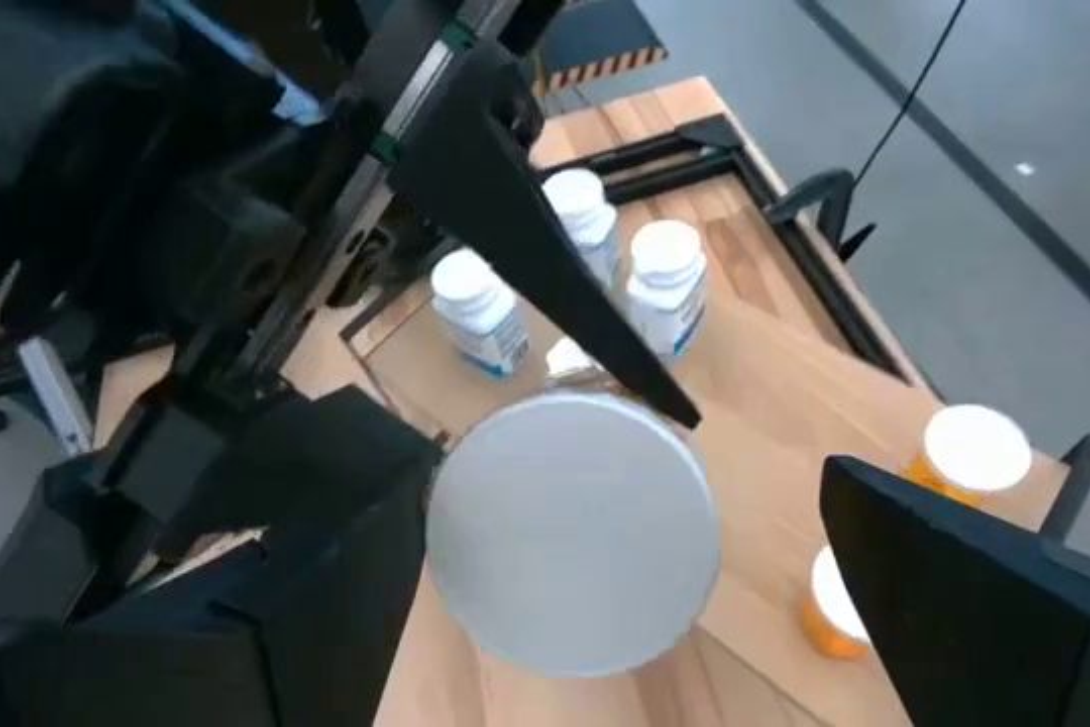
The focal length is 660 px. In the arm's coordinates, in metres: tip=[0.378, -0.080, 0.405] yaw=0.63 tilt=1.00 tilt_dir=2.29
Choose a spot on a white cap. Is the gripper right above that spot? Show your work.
White cap: at (566, 530)
Going straight down, the gripper lands at: (635, 478)
Offset right in the image ≈ -0.011 m
Offset up in the image ≈ -0.010 m
Image right, in the arm's axes = (cos(yaw), sin(yaw)) = (cos(0.63), sin(0.63)) = (0.808, 0.589)
Image up, in the arm's axes = (-sin(yaw), cos(yaw)) = (-0.589, 0.808)
Move = offset right × image right + offset up × image up = -0.011 × (0.808, 0.589) + (-0.010) × (-0.589, 0.808) = (-0.003, -0.015) m
Goal = tip + move = (0.378, -0.080) + (-0.003, -0.015) = (0.375, -0.095) m
Length of the move = √((-0.003)² + (-0.015)²) = 0.015 m
Lined up (within 0.02 m)? 0.015 < 0.02, so yes
